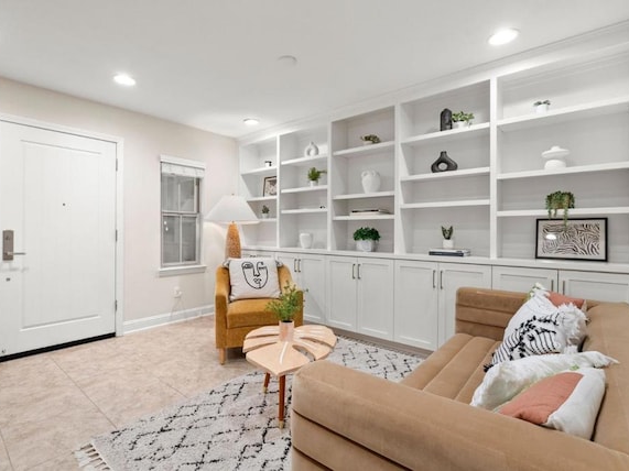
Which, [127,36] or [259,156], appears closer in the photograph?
[127,36]

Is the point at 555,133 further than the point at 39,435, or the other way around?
the point at 555,133

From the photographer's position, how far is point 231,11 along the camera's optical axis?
2171 mm

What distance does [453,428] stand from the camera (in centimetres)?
82

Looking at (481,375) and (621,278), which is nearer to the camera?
(481,375)

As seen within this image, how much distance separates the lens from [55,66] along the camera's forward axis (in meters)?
2.82

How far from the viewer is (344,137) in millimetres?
4166

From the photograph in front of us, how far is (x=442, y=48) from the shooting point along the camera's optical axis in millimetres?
2673

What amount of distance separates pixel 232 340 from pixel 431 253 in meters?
1.95

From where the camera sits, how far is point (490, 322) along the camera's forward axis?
7.88ft

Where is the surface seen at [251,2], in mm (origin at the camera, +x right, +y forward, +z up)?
(-386, 2095, 1422)

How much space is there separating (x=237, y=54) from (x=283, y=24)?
0.55 m

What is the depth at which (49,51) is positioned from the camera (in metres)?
2.58

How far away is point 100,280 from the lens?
12.0 feet

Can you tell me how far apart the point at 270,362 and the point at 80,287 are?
8.68ft

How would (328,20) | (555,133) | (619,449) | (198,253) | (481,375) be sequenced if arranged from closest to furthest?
1. (619,449)
2. (481,375)
3. (328,20)
4. (555,133)
5. (198,253)

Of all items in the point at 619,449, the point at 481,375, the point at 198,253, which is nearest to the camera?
the point at 619,449

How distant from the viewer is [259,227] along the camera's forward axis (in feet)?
17.4

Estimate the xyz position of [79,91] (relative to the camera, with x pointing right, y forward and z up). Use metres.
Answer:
(-2.33, 3.34, 1.43)

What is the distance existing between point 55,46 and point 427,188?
342 centimetres

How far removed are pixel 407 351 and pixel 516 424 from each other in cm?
274

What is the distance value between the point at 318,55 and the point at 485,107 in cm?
163

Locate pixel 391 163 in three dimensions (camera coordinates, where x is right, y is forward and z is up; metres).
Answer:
(0.84, 3.85, 0.80)
